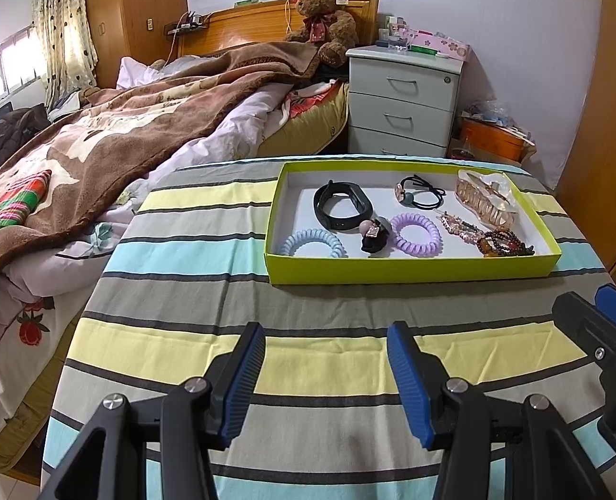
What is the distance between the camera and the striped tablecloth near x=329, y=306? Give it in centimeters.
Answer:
About 22.3 centimeters.
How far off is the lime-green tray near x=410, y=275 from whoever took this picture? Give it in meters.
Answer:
About 0.224 meters.
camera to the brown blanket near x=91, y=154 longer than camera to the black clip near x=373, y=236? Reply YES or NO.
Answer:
YES.
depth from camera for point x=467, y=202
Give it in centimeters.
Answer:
About 29.5 centimeters.
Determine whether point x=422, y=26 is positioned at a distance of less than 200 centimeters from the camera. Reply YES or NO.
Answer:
YES.
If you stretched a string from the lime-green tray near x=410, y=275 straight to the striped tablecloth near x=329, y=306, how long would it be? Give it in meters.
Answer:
About 0.070 meters.
